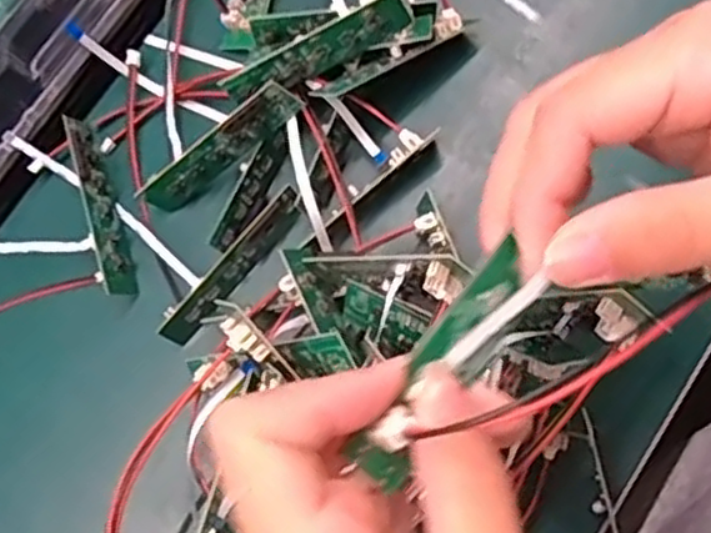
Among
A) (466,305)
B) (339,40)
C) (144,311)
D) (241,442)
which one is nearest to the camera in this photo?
(241,442)

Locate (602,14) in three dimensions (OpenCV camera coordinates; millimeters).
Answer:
(114, -116, 372)

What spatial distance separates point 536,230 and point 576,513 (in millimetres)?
174

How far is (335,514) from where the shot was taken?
0.554 feet

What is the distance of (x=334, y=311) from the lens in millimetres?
329

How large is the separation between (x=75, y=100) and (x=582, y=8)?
238 millimetres

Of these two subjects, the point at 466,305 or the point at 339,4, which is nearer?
the point at 466,305

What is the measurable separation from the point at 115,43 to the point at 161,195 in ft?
0.256

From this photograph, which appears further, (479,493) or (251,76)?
(251,76)

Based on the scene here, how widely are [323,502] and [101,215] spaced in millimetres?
234

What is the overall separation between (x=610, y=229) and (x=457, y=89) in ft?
0.703

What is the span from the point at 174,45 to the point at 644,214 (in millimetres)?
280

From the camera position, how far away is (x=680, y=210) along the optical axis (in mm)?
173

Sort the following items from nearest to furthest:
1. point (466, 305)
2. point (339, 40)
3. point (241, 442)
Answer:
point (241, 442) → point (466, 305) → point (339, 40)

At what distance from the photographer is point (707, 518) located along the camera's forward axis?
0.335 m

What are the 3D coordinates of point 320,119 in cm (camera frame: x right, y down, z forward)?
(-1.5, -6.5, 36.0)

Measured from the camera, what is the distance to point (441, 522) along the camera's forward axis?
174 millimetres

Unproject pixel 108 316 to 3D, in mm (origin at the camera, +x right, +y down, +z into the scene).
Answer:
(-112, 23, 377)

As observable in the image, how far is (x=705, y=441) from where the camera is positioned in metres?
0.407

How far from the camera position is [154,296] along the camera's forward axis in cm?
37.8

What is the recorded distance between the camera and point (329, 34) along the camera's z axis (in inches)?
13.28

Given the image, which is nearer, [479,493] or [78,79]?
[479,493]

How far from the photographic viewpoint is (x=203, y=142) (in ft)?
1.151
